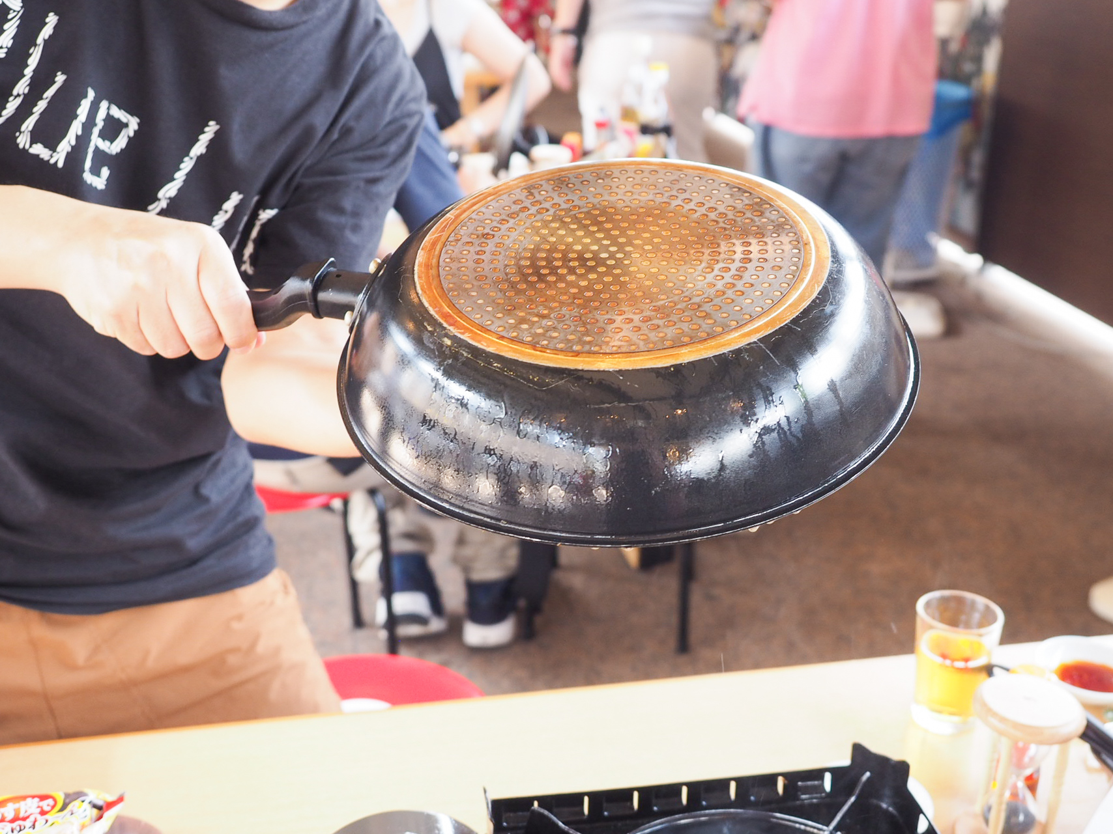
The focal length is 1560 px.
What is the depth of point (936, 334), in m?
3.86
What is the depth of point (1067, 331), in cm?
386.5
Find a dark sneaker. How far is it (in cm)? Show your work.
Pixel: (413, 598)
Opposite edges: (406, 553), (419, 636)
Size in pixels = √((419 - 406)² + (636 - 553)²) = 84 px
Physical size ≈ 15.4 cm
Depth = focal length · physical size / size in pixels = 1560 · 15.4 / 84 = 286.0 cm
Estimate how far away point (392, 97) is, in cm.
182.0
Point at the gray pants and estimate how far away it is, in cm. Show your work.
Pixel: (400, 519)
Opposite edges: (255, 461), (513, 573)
Size in pixels = √((513 - 255)² + (573 - 461)²) = 281 px
Physical size ≈ 50.4 cm
Depth = focal length · physical size / size in pixels = 1560 · 50.4 / 281 = 279.8 cm
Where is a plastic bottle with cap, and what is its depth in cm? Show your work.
Pixel: (657, 111)
Opposite edges: (655, 61), (659, 155)
Size in pixels = √((659 - 655)² + (155 - 61)²) = 94 px
Physical size ≈ 18.3 cm
Depth = focal length · physical size / size in pixels = 1560 · 18.3 / 94 = 303.7 cm
